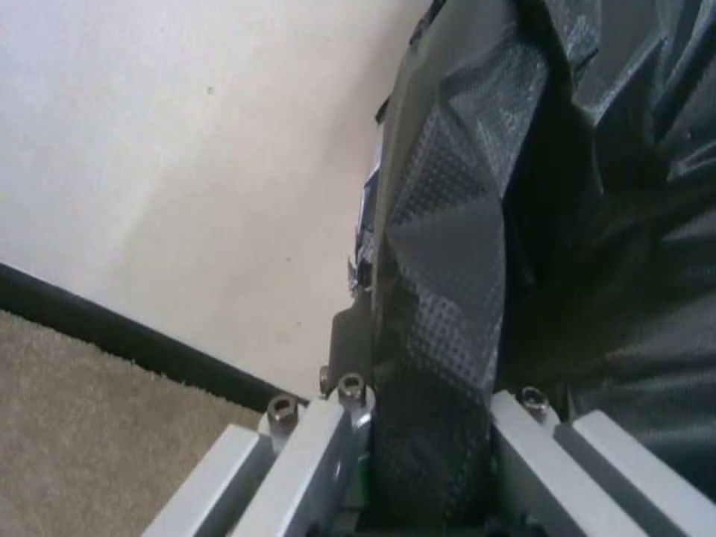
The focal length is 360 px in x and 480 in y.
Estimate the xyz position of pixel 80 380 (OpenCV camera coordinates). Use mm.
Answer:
(-343, 100, 442)

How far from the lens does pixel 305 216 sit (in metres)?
0.41

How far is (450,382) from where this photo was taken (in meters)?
0.09

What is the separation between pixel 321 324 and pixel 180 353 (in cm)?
20.2

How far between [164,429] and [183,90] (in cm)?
33.3

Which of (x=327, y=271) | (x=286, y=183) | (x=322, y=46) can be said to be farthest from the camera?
(x=327, y=271)

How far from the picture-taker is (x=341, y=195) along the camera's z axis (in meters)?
0.39

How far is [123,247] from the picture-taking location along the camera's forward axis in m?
0.41

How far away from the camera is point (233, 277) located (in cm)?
45.0

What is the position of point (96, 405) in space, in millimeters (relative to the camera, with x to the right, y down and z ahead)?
(-322, 123, 442)

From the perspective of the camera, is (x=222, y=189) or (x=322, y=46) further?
(x=222, y=189)

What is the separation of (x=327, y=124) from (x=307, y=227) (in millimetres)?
99

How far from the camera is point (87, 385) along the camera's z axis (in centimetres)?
44.5

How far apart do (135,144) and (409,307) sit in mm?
358

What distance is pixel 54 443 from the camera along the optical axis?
0.40 metres

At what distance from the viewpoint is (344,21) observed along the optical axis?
296mm

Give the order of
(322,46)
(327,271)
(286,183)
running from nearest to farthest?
(322,46)
(286,183)
(327,271)

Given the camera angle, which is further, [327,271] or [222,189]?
[327,271]

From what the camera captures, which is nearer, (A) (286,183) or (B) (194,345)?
(A) (286,183)

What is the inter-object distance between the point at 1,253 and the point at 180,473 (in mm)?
282

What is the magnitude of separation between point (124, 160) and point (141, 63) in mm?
84

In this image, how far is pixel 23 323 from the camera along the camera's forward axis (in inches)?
17.13

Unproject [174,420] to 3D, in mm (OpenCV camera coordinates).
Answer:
(-249, 151, 490)
